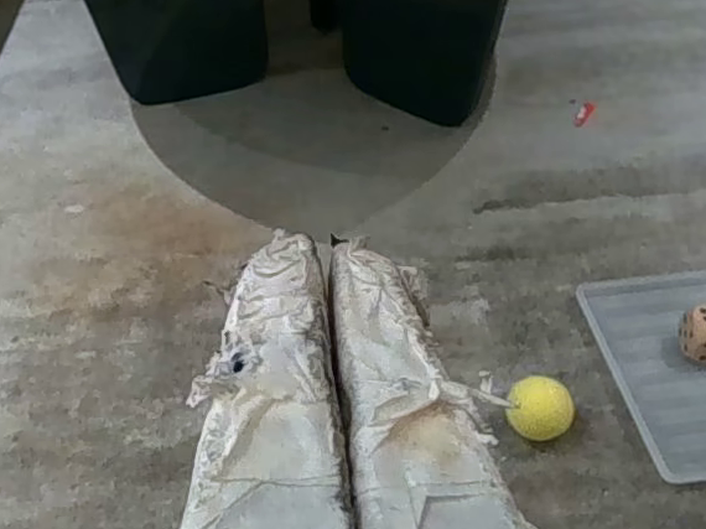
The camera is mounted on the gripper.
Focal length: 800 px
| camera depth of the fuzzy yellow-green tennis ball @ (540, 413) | 31.3 inches |
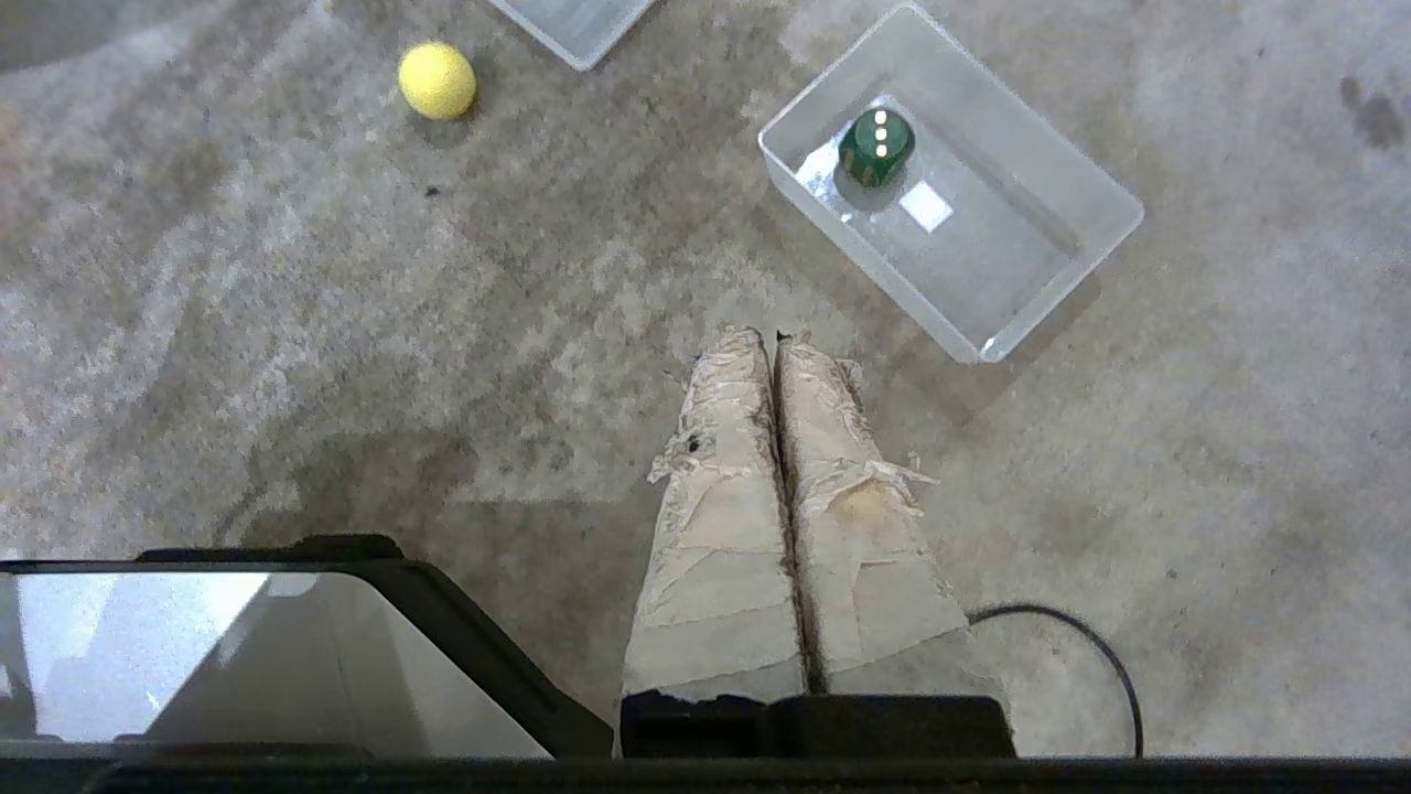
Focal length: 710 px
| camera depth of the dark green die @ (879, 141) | 23.4 inches |
